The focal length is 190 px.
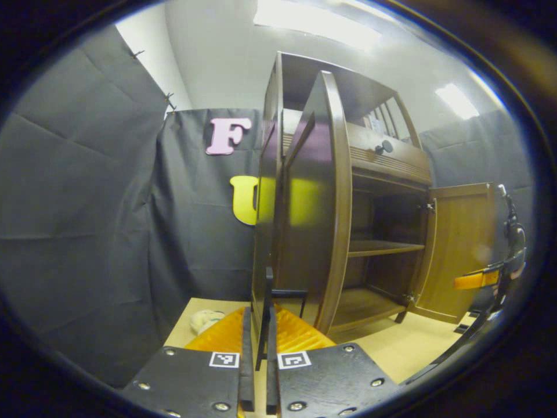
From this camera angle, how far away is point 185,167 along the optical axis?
98.7 centimetres

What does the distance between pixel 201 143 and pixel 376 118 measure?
106.3 cm

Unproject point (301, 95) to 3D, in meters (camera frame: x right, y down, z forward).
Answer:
(0.140, -0.635, 0.757)

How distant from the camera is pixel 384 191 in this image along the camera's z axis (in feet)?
2.432

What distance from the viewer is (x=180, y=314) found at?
2.571 ft

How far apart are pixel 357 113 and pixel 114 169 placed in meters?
1.309

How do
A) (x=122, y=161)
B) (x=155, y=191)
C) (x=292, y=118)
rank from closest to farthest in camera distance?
(x=292, y=118) < (x=122, y=161) < (x=155, y=191)

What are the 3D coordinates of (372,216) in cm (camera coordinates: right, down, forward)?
(48.7, 4.2, 86.5)

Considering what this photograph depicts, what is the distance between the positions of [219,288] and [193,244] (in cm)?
31.8

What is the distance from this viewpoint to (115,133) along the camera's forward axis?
0.564 meters

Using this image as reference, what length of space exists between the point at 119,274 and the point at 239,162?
3.178 feet

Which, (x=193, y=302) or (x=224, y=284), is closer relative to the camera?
(x=193, y=302)

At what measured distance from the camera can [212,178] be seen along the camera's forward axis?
1.023 meters

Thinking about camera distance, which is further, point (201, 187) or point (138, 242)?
point (201, 187)

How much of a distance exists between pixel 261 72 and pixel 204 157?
5.625 feet

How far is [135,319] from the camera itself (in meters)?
0.546

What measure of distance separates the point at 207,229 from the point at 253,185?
0.388m

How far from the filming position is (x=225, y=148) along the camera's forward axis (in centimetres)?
107.7

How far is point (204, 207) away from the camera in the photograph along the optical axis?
38.51 inches

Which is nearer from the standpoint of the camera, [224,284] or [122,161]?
[122,161]

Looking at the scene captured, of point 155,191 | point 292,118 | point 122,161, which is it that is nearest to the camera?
point 292,118

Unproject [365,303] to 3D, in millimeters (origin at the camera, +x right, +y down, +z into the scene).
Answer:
(351, 401, 570)

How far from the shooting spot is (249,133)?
1.112m
